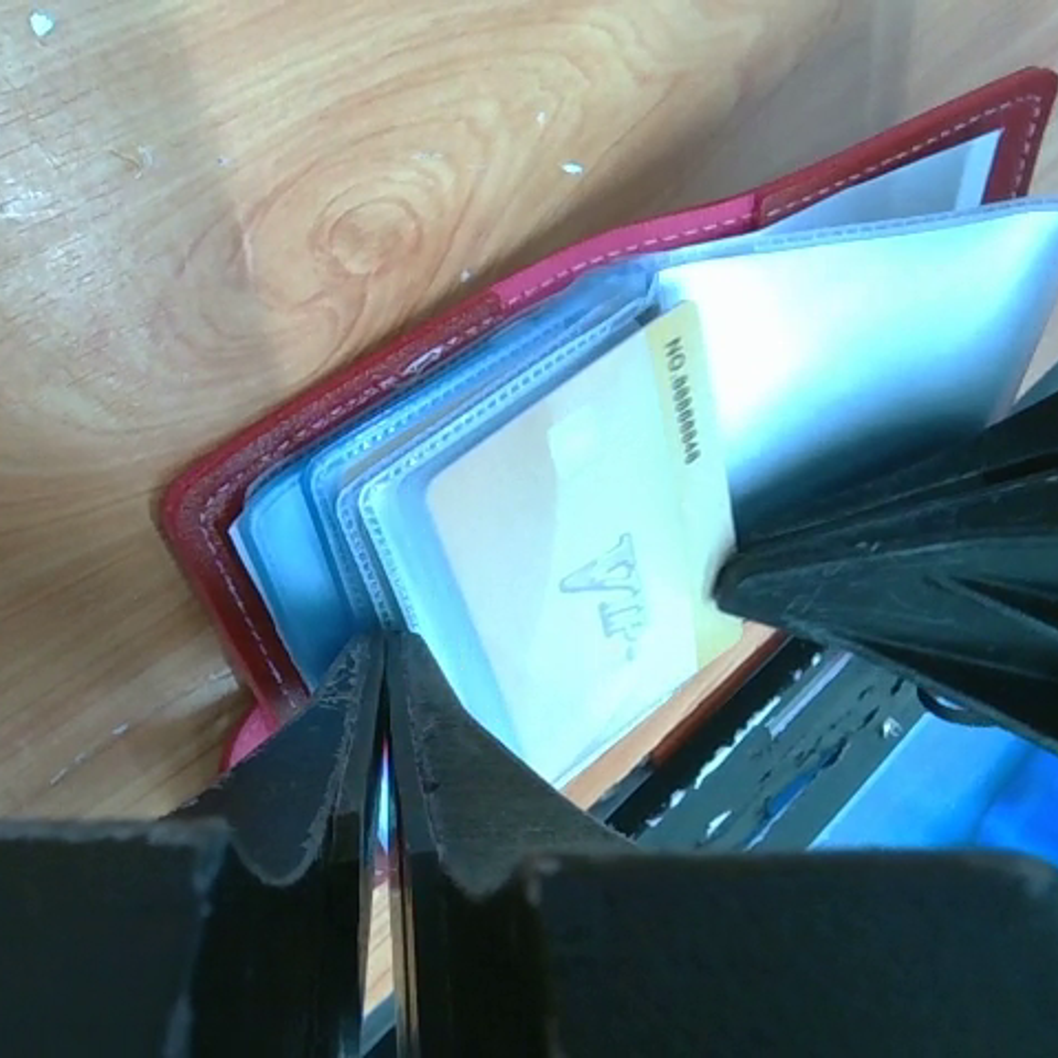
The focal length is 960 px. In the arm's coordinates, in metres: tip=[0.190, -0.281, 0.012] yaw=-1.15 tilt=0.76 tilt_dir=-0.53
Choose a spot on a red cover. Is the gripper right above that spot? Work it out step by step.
Red cover: pixel (199, 505)
Spot straight below the gripper: (349, 625)
Offset right in the picture ≈ -0.028 m
Offset up in the picture ≈ 0.031 m
Picture right, in the arm's axes = (cos(yaw), sin(yaw)) = (cos(-1.15), sin(-1.15)) = (0.408, -0.913)
Picture up, in the arm's axes = (-sin(yaw), cos(yaw)) = (0.913, 0.408)
Move = offset right · picture right + offset up · picture up = -0.028 · (0.408, -0.913) + 0.031 · (0.913, 0.408) = (0.017, 0.038) m
Goal = tip + move = (0.190, -0.281) + (0.017, 0.038) = (0.207, -0.243) m
Distance to move = √(0.017² + 0.038²) = 0.042 m
Lined up (within 0.02 m)? 0.042 ≥ 0.02, so no
